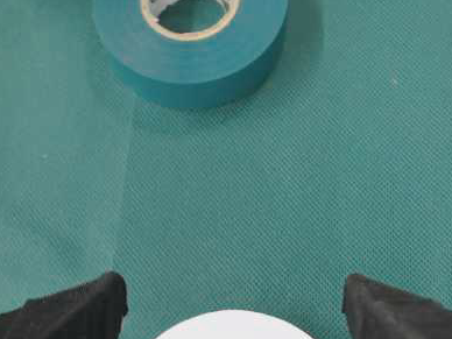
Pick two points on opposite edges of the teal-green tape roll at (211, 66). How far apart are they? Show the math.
Real size ≈ 6.4 cm
Edges: (103, 42), (281, 42)
Size in pixels = 281 - 103 = 178 px
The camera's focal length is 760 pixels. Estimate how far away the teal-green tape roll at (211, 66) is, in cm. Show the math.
Distance = focal length * real size / size in pixels = 760 * 6.4 / 178 = 27.3 cm
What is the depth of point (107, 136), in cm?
28.2
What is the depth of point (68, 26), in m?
0.30
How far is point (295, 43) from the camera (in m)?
0.29
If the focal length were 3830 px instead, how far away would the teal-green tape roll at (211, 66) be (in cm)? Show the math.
Distance = focal length * real size / size in pixels = 3830 * 6.4 / 178 = 137.7 cm
